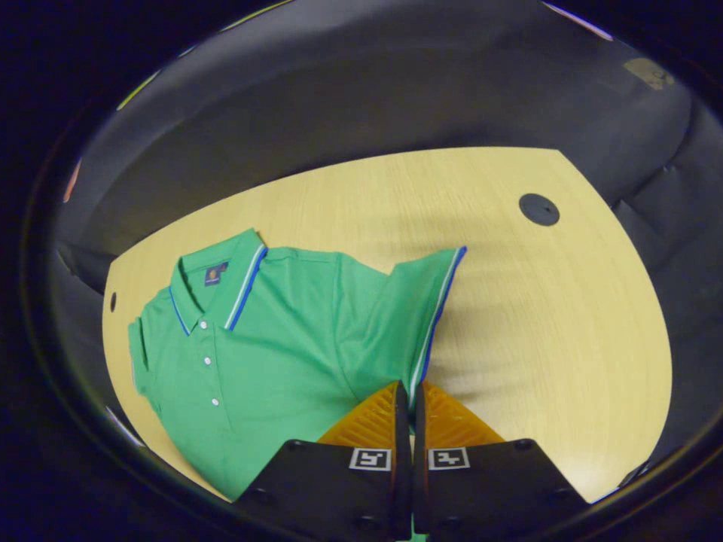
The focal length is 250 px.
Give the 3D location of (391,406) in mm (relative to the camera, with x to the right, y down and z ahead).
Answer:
(12, 80, 107)

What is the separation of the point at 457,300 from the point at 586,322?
5.50 inches

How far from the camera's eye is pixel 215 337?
0.225 m

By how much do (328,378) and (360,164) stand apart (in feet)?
0.972

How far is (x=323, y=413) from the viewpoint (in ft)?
0.559

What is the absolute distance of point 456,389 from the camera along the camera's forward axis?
162mm

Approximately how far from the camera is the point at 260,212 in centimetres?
30.3

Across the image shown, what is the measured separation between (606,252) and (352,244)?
0.304 m

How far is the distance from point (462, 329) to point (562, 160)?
1.182ft

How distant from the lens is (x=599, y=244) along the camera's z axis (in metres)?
0.181

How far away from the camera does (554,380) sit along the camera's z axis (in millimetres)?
139

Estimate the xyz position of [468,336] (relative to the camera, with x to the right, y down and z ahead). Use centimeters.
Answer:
(8.8, 6.3, 18.0)

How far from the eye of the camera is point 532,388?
143 millimetres

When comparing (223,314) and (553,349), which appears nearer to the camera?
(553,349)

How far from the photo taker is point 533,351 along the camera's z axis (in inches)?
6.22

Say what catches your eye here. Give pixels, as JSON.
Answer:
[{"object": "sleeve", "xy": [423, 317]}]

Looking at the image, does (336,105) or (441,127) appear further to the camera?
(441,127)

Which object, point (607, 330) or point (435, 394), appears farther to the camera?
point (607, 330)
